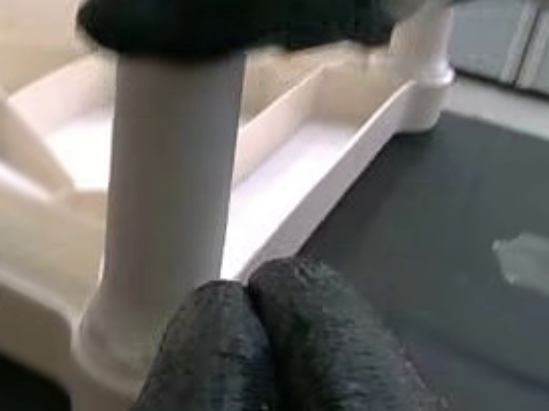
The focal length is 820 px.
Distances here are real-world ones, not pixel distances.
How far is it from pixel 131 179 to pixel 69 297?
0.07m

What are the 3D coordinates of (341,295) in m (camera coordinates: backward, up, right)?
(-0.084, -0.009, 0.007)

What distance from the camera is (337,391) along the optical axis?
6.8cm

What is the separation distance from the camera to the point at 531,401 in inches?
13.94

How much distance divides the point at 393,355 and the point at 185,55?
0.13 meters

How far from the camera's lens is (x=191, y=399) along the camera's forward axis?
0.07m

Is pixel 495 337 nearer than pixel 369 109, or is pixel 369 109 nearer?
pixel 495 337

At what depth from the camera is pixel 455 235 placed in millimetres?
464

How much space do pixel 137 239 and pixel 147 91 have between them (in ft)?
0.15

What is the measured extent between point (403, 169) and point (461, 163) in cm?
4.6

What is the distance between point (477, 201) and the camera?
50.4 cm

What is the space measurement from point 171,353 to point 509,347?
13.10 inches

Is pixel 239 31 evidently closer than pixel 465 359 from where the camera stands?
Yes

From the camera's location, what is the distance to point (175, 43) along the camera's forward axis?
0.19m

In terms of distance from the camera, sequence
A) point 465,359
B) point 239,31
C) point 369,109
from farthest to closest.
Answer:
1. point 369,109
2. point 465,359
3. point 239,31

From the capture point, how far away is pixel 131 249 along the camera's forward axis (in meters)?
0.23

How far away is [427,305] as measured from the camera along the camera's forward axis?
40.3cm

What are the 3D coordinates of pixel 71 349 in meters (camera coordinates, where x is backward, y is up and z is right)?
(-0.256, -0.046, -0.065)

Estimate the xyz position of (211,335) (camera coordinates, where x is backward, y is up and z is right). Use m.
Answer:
(-0.076, -0.012, -0.006)

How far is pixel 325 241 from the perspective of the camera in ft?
1.44

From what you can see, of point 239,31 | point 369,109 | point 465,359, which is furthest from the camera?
point 369,109

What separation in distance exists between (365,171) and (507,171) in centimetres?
10.2
